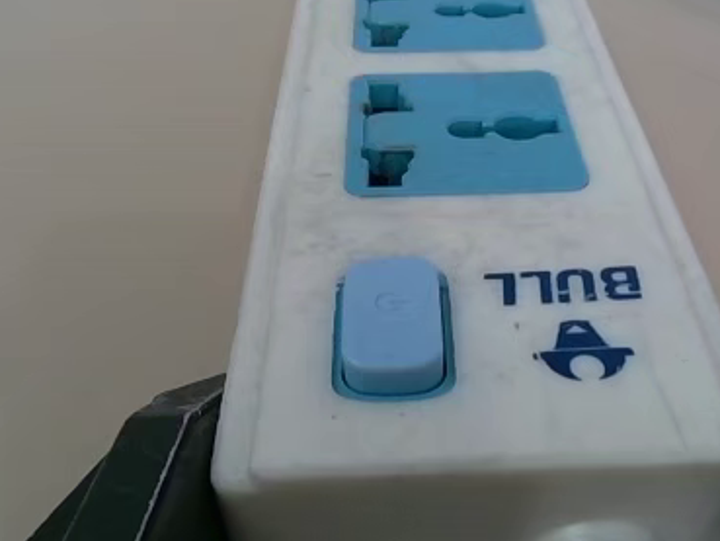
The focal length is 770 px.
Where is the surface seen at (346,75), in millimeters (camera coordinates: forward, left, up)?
(124, 2, 31)

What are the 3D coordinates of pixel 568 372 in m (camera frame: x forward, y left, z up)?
(0.076, -0.021, -0.010)

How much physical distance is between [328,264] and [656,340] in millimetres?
37

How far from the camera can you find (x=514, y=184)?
9.9 centimetres

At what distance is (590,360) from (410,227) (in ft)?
0.092

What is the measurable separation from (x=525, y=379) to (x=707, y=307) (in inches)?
0.91

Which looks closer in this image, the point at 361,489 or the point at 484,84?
the point at 361,489

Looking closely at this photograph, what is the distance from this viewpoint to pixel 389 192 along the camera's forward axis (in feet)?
0.327

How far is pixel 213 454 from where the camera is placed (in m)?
0.072

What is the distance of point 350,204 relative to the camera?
9.8 cm

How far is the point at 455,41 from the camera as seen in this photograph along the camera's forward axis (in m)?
0.132

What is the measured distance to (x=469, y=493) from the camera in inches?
2.77

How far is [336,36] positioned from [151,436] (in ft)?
0.274

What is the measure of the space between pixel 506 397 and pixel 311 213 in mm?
37

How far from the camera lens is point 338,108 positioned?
0.382 feet

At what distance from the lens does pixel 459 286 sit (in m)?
0.086

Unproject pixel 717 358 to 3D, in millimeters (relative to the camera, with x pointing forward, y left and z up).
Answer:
(76, -37, -9)

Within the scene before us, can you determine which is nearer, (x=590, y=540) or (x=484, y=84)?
(x=590, y=540)

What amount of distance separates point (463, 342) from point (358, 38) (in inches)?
2.82

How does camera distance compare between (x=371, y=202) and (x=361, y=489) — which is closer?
(x=361, y=489)

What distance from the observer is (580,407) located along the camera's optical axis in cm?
7.2
